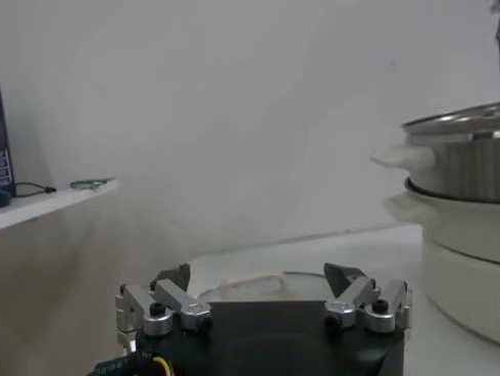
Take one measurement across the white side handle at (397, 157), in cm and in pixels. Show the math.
True span: about 6.8 cm
Edges: (370, 156), (435, 160)
Apparent span = sqrt((435 - 370)^2 + (160 - 156)^2) = 65 px
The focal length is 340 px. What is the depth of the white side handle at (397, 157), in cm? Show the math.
Depth = focal length * true span / apparent span = 340 * 6.8 / 65 = 35.6 cm
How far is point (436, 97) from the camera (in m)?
0.65
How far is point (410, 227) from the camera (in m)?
0.68
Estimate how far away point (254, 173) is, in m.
0.73
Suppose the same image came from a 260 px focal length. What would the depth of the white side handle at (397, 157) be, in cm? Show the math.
Depth = focal length * true span / apparent span = 260 * 6.8 / 65 = 27.2 cm
